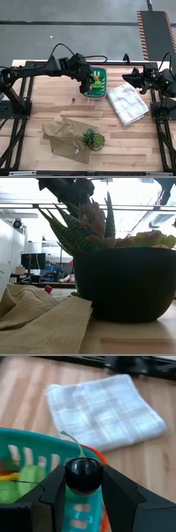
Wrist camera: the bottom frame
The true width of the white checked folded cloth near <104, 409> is 24.6 centimetres.
